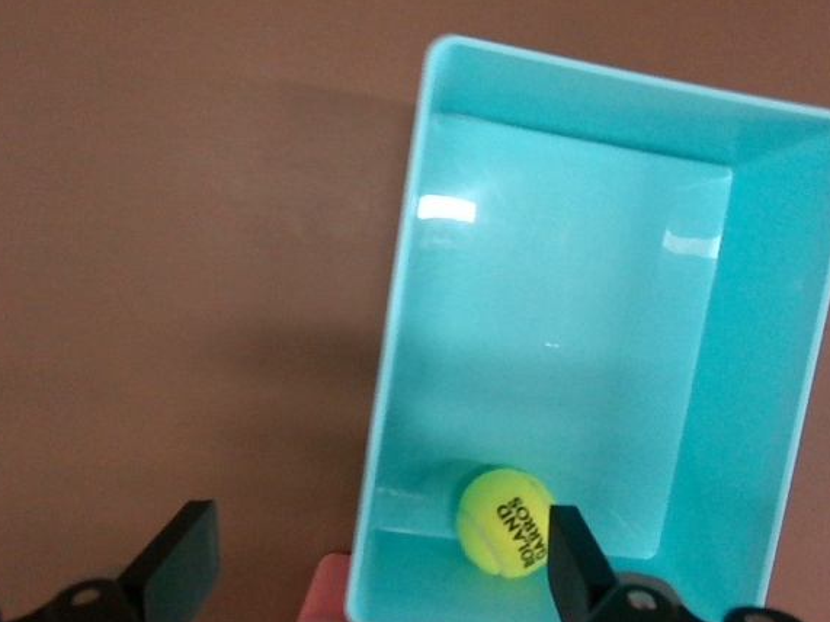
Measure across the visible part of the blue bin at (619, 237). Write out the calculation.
Physical size ≈ 23.8 cm
Opposite edges: (387, 328), (804, 411)
Size in pixels = √((804 − 387)² + (411 − 328)²) = 425 px
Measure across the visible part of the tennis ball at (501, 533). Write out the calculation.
Physical size ≈ 6.6 cm
Opposite edges: (497, 575), (509, 468)
Size in pixels = √((509 − 497)² + (575 − 468)²) = 108 px
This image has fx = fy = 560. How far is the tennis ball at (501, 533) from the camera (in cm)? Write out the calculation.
Distance from the camera = focal length × physical size / size in pixels = 560 × 6.6 / 108 = 34.2 cm
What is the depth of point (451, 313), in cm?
39.4
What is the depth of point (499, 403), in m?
0.403
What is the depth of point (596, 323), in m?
0.404
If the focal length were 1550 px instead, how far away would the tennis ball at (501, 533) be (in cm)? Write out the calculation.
Distance from the camera = focal length × physical size / size in pixels = 1550 × 6.6 / 108 = 94.7 cm
